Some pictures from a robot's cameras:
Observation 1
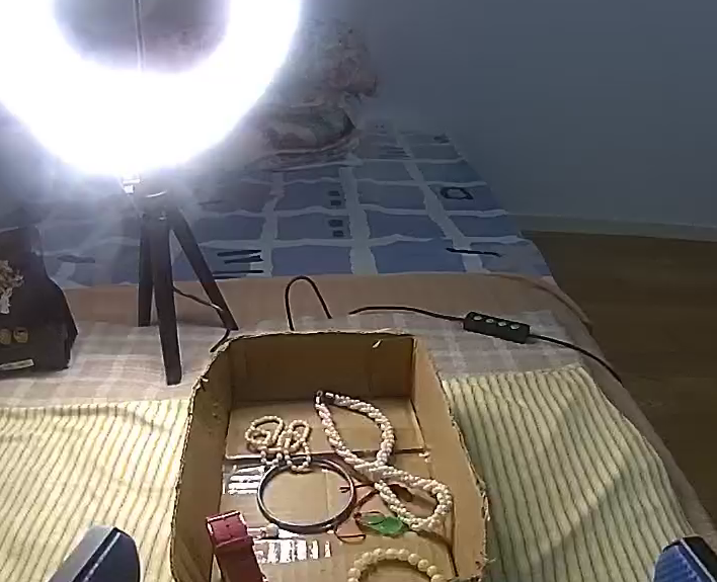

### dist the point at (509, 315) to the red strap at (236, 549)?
Estimated: 18.1 in.

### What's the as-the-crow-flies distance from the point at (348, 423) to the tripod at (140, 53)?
14.7 in

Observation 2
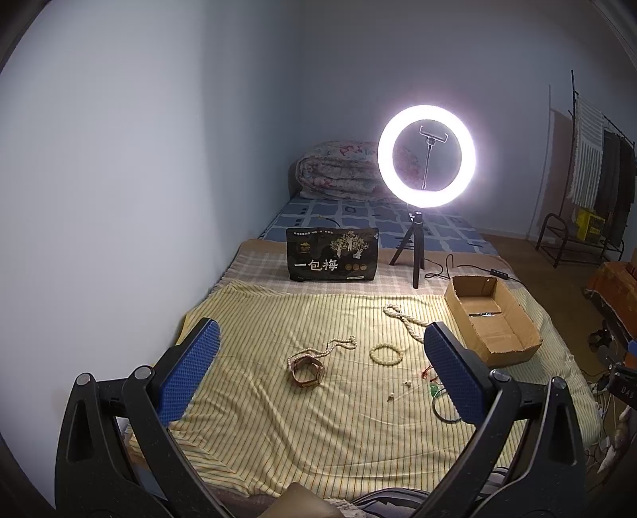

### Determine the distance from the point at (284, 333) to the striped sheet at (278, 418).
approx 7.6 in

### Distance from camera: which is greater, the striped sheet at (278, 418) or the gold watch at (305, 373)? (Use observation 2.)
The gold watch.

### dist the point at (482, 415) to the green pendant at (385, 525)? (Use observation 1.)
They're about 6.1 in apart.

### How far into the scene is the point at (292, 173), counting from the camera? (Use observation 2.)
55.0 in from the camera.

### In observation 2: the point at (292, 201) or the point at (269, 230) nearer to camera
The point at (269, 230) is the nearer one.

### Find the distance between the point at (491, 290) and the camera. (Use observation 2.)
I'd estimate 22.2 in.

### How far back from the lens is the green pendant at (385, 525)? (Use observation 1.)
About 15.7 in.

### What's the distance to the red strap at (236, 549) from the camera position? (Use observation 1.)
12.3 in.

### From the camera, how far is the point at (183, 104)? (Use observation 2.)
Around 15.6 in.

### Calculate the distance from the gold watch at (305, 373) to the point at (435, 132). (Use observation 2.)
Somewhere around 23.6 in.

